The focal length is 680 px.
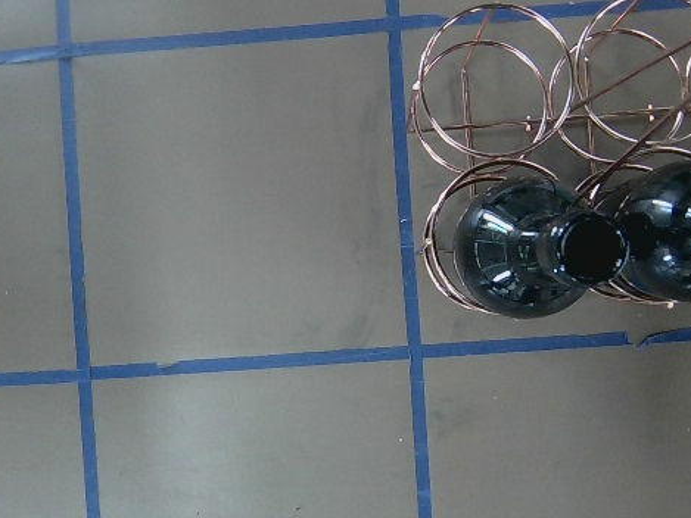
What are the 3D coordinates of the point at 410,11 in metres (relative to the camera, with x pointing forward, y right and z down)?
(0.502, 0.047, -0.180)

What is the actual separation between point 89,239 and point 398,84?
0.254 meters

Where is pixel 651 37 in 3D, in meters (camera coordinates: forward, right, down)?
(0.483, 0.217, -0.157)

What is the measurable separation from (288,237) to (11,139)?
0.218 m

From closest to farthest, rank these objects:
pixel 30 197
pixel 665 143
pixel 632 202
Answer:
1. pixel 632 202
2. pixel 665 143
3. pixel 30 197

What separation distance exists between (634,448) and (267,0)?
1.381ft

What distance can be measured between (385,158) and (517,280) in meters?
0.211

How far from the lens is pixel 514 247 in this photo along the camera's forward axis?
0.990 feet

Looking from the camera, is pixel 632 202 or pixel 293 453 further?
pixel 293 453

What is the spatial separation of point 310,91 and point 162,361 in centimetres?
22.6

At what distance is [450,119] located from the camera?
498 millimetres

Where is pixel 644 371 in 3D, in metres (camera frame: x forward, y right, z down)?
(0.482, 0.216, 0.081)

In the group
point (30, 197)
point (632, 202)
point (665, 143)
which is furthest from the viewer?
point (30, 197)

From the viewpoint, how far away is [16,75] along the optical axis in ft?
1.698

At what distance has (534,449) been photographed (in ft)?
1.591

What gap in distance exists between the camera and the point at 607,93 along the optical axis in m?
0.492

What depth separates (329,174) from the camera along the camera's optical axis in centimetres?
50.1

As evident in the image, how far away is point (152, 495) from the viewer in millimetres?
501

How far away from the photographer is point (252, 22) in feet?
1.667

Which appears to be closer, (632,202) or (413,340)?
(632,202)

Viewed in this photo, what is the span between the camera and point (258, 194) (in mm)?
504

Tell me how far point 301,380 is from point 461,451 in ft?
0.420

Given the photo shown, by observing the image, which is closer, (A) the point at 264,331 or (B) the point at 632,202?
(B) the point at 632,202
